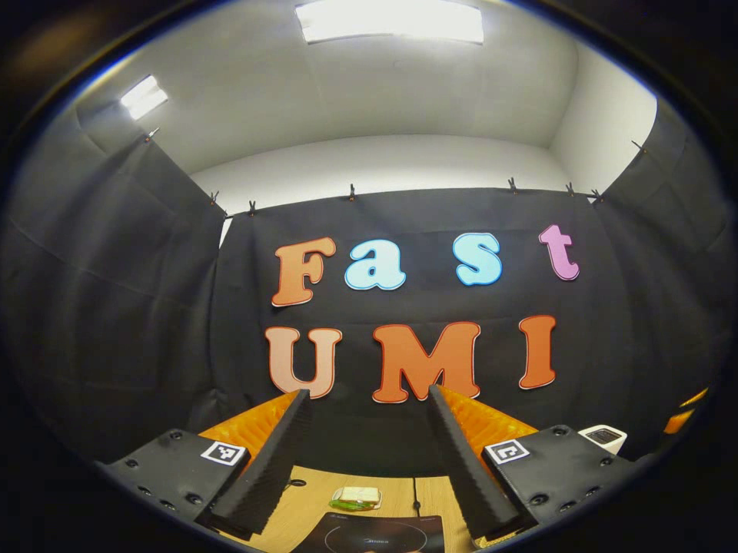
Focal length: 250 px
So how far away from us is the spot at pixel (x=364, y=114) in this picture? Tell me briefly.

The spot at pixel (x=364, y=114) appears at a camera distance of 201.8 cm.

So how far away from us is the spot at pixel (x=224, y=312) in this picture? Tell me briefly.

The spot at pixel (x=224, y=312) appears at a camera distance of 95.9 cm.

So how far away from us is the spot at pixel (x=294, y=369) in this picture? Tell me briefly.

The spot at pixel (x=294, y=369) appears at a camera distance of 82.2 cm.

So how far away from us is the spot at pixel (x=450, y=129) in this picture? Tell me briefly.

The spot at pixel (x=450, y=129) appears at a camera distance of 214.9 cm.

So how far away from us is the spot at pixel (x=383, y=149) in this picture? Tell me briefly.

The spot at pixel (x=383, y=149) appears at a camera distance of 217.8 cm.

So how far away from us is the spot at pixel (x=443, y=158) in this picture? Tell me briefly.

The spot at pixel (x=443, y=158) appears at a camera distance of 203.6 cm.

